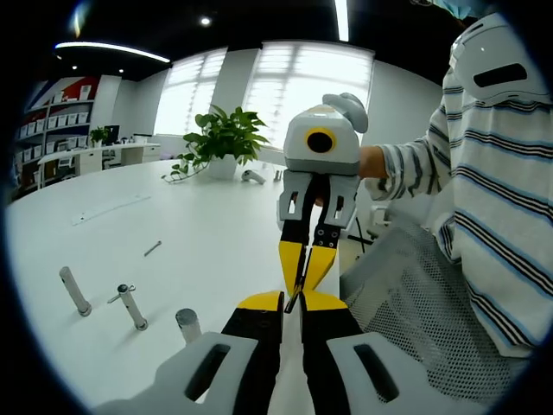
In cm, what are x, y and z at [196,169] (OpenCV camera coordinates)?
(-40.7, -18.3, 72.3)

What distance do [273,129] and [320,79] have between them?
3.361 feet

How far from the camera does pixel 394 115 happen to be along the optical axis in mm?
1887

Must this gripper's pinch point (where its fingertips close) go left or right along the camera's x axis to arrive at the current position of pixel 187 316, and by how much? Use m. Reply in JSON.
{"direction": "left", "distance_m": 0.087}

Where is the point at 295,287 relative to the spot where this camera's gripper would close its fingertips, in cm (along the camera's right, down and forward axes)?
(0.2, 0.2, 2.1)

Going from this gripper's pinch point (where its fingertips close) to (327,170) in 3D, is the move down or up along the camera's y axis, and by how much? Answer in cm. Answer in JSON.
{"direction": "up", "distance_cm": 10.0}

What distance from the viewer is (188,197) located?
0.526m

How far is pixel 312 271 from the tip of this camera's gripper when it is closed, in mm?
30

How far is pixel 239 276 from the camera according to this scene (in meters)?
0.271

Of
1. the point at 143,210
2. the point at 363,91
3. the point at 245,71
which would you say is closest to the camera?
the point at 143,210

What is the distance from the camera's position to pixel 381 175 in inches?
10.45

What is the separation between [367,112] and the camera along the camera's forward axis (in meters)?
1.988

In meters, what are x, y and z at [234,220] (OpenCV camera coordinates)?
(-0.139, 0.025, 0.455)

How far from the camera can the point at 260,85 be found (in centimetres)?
226.2

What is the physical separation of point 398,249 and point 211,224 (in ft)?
1.285

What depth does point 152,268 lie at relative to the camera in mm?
219

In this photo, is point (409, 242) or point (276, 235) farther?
point (276, 235)

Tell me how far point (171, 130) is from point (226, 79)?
156.6cm

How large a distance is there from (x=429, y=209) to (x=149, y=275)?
2690mm

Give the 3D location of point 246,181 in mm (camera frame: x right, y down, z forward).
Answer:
(-209, -146, 888)

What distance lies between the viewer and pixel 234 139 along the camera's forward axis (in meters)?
0.753

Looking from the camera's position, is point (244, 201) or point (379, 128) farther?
point (379, 128)

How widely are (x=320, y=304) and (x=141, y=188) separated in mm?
702

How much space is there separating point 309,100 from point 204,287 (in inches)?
101.93

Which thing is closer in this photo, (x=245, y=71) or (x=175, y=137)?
(x=245, y=71)

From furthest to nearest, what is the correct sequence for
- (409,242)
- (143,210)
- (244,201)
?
(244,201), (143,210), (409,242)

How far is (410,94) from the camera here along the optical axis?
1.723 meters
